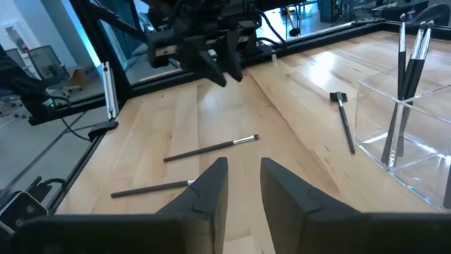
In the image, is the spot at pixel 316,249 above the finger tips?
No.

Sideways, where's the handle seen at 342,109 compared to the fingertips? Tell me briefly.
Approximately 164 millimeters to the right.

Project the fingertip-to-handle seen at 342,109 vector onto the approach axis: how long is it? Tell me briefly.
The handle seen at 342,109: 229 millimeters.

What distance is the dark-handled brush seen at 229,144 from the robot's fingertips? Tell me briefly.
Roughly 219 millimeters.

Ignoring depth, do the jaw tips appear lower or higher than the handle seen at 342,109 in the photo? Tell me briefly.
The jaw tips are lower in the photo.

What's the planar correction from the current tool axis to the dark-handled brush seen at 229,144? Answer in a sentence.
Go 2 millimeters to the left and 81 millimeters down.

